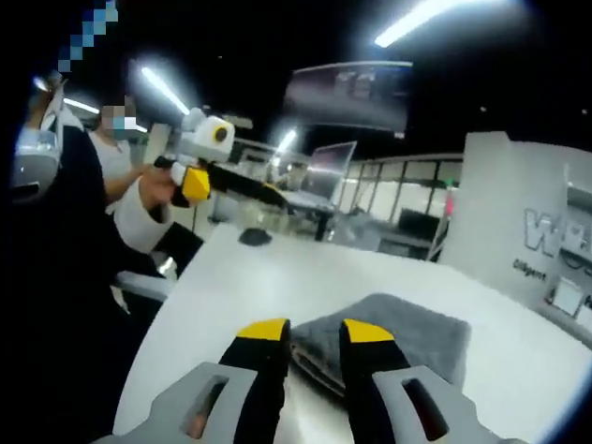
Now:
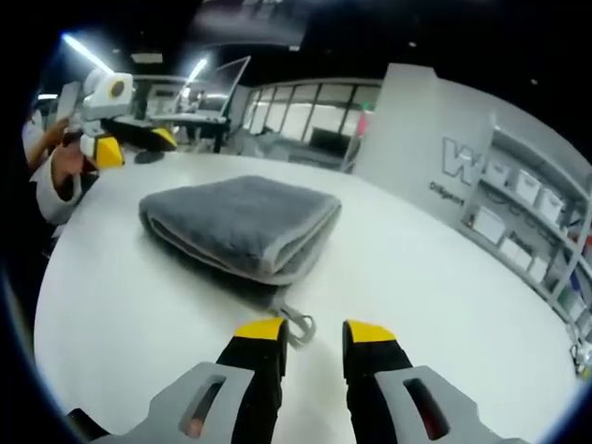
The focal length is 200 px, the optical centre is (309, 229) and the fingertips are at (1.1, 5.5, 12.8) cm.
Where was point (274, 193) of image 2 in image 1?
[415, 321]
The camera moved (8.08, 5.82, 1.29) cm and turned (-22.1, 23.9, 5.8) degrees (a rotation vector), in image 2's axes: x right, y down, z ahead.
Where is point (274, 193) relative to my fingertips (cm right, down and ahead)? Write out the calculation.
In image 1: (415, 321)
Lens distortion: too large to triangulate
Depth by eye: about 23.2 cm
Right of the camera: about -4.2 cm
Down from the camera: about -4.3 cm
Offset = (right, down, depth) - fingertips = (-4.2, -4.3, 23.2) - (1.1, 5.5, 12.8) = (-5.3, -9.8, 10.4) cm
Between the fingers? no
